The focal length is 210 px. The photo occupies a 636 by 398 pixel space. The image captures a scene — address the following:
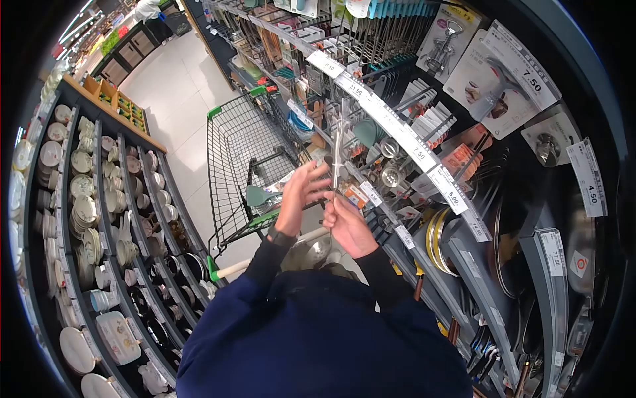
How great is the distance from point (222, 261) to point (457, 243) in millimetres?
1803

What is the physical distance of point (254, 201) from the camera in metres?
1.111

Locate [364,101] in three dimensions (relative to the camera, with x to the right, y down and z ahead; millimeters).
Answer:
(86, -217, 375)

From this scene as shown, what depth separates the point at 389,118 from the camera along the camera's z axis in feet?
1.193

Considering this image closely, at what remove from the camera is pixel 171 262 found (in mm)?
1102

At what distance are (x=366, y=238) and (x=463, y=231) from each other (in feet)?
0.976

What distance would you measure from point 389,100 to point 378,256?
44.9 centimetres

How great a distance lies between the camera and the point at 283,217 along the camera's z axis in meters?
0.377

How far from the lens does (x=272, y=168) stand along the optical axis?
1212 millimetres

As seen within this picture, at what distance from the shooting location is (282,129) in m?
1.258

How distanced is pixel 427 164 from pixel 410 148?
4.5 cm

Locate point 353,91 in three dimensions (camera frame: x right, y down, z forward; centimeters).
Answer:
(6.6, -25.1, 38.9)

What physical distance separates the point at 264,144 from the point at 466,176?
3.750 ft

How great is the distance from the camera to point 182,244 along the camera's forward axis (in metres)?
1.480

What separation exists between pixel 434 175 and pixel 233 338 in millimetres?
439

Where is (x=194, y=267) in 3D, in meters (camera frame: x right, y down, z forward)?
(-0.995, 0.471, 1.311)

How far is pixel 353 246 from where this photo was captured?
0.395m

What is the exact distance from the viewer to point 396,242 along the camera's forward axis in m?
1.026
